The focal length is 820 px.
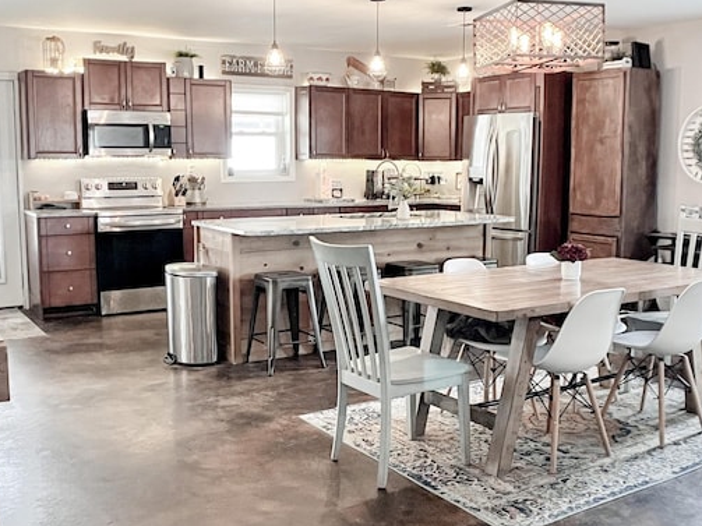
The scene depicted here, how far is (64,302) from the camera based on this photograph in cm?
718

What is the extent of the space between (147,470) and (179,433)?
509 mm

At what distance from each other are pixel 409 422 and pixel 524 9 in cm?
207

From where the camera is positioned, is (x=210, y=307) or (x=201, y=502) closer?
(x=201, y=502)

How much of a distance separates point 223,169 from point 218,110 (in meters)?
0.65

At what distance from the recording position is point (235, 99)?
27.8 feet

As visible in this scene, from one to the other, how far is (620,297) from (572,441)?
82 centimetres

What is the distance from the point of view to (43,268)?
23.2ft

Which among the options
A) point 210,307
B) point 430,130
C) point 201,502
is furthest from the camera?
point 430,130

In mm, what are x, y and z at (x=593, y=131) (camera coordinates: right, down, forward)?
(2146, -1159, 7183)

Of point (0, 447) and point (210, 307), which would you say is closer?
point (0, 447)

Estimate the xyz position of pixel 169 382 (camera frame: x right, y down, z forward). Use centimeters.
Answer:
(-113, 75, 510)

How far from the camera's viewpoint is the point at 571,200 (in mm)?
7451

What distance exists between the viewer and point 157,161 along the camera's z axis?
7949 mm

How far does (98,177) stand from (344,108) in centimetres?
266

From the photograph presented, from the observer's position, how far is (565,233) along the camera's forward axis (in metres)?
7.66

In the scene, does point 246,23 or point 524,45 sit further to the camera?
point 246,23

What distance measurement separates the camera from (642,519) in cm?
315

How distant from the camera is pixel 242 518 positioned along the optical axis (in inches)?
125

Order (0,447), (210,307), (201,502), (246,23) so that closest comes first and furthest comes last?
1. (201,502)
2. (0,447)
3. (210,307)
4. (246,23)

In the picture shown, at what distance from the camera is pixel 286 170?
28.9 ft

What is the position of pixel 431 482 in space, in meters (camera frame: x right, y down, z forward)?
(0.35, 0.94, 3.51)

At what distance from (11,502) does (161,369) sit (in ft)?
7.02
